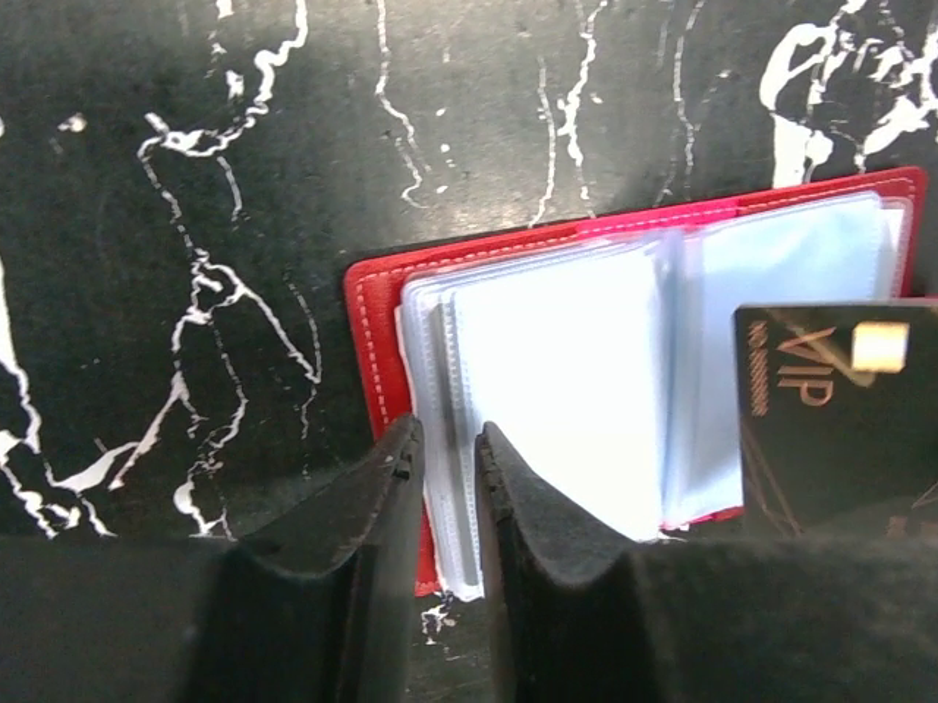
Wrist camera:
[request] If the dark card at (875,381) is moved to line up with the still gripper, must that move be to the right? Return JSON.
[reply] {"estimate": false}
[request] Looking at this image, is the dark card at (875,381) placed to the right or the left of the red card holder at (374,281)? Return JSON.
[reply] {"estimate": "right"}
